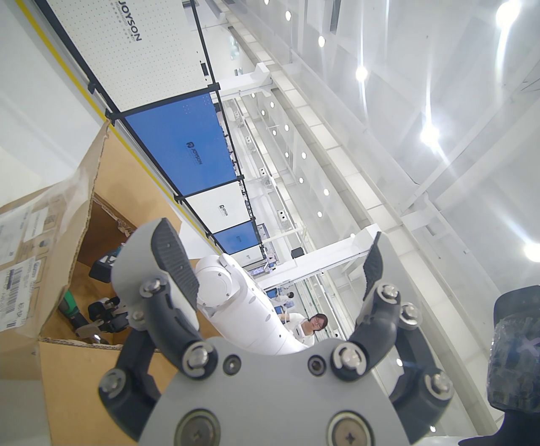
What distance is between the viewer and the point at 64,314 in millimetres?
277

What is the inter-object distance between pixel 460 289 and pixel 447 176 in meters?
2.533

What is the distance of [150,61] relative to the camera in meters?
1.753

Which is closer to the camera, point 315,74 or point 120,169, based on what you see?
point 120,169

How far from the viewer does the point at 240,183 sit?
11.585ft

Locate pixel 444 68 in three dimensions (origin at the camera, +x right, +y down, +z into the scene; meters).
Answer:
(2.996, -2.746, 3.258)

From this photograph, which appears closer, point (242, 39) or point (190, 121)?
point (190, 121)

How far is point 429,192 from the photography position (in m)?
4.288

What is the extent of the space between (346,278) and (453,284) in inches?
145.84

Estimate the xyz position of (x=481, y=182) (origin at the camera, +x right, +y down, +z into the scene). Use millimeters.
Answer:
(3583, -699, 3268)

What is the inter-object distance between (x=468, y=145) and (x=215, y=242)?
210.36 inches

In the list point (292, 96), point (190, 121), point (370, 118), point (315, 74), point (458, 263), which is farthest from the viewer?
point (292, 96)

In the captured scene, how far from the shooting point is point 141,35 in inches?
61.93

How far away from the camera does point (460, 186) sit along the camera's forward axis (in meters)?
3.631

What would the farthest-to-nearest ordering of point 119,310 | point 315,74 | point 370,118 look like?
1. point 315,74
2. point 370,118
3. point 119,310

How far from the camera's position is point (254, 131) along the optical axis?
8.096 meters

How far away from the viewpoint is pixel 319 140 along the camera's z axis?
6692mm

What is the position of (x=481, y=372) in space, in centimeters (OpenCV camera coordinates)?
(443.4, 323.8, 377.8)

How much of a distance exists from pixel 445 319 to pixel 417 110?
451.8 centimetres

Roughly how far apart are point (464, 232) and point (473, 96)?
2495 mm

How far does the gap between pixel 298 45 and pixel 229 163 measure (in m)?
6.184

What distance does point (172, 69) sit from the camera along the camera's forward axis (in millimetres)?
1859
